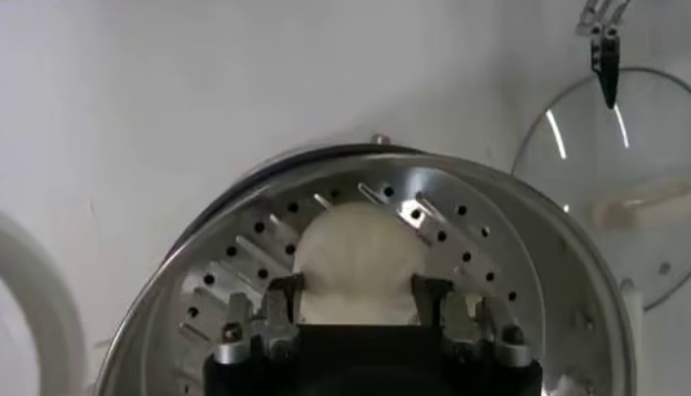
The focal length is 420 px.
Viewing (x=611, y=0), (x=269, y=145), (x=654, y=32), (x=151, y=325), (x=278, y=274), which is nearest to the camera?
(x=151, y=325)

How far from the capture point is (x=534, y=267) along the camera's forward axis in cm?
30.5

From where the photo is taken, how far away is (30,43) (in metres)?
0.348

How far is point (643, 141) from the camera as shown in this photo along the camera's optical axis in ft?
1.580

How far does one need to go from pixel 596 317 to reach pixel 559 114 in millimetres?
266

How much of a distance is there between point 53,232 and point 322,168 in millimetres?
293

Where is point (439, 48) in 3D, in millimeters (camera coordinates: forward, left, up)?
(424, -95, 151)

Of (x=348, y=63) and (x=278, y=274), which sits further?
(x=348, y=63)

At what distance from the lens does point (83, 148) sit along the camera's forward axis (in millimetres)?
370

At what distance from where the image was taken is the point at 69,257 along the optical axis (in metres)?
0.382

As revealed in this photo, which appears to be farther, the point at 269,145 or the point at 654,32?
the point at 654,32

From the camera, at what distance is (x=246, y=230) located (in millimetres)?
261

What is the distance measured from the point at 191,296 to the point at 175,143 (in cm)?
17.7

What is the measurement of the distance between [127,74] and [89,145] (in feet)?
0.236

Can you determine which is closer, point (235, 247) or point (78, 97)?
point (235, 247)

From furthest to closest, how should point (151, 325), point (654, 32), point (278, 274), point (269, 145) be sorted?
point (654, 32), point (269, 145), point (278, 274), point (151, 325)

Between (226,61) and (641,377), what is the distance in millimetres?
615

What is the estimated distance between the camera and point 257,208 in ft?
0.854

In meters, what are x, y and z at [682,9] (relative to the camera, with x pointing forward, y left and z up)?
(0.468, -0.375, 0.210)

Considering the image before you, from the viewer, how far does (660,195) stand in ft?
1.497

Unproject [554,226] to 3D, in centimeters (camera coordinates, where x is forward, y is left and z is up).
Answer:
(23.2, -11.4, -1.5)

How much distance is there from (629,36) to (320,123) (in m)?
0.356

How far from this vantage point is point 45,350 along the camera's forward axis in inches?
15.14
